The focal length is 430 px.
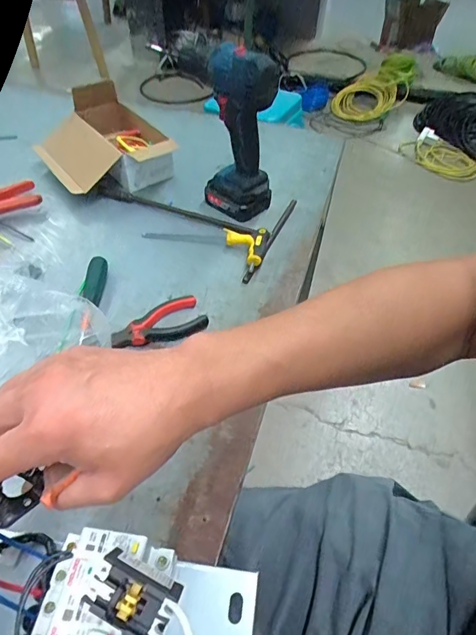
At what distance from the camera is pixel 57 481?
0.830 feet

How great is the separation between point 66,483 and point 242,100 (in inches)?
19.17

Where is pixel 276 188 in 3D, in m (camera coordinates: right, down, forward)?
(0.066, -0.221, 0.737)

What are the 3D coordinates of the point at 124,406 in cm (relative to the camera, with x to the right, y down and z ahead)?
(-6.5, 5.1, 24.9)

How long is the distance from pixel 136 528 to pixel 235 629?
0.361 ft

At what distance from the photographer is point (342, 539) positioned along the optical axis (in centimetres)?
43.9

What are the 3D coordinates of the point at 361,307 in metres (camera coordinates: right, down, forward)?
(0.089, -0.007, 0.312)

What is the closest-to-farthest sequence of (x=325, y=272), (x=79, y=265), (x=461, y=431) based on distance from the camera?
(x=79, y=265), (x=461, y=431), (x=325, y=272)

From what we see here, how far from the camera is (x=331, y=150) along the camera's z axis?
797mm

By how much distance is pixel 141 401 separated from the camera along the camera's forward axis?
0.831 feet

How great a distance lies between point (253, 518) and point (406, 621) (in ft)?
0.614

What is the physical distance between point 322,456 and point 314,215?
653 millimetres

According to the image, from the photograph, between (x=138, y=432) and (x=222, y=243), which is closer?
(x=138, y=432)

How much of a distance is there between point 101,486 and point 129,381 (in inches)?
2.40

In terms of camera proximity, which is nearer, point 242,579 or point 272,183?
point 242,579

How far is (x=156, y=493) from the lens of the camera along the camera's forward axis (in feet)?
1.259

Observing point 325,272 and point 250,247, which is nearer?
point 250,247

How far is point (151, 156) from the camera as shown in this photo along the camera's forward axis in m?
0.696

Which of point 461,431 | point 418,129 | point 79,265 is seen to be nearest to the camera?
point 79,265

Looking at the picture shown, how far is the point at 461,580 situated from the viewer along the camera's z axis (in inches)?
14.90

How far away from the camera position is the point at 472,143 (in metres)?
2.229

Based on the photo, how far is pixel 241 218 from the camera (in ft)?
2.135

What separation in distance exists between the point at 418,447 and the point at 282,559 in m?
0.721
